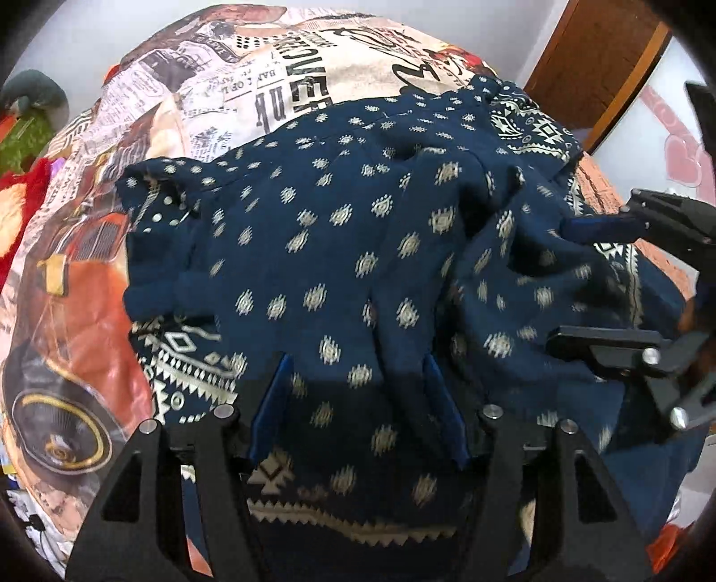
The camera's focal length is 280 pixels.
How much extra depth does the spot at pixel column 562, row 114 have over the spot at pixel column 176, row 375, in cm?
109.8
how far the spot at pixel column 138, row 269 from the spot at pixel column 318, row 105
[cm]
23.0
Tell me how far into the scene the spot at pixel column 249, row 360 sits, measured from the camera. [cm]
12.1
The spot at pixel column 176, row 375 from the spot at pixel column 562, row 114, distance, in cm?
233.6
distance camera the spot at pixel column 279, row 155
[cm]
18.9
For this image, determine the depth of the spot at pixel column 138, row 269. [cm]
15.3
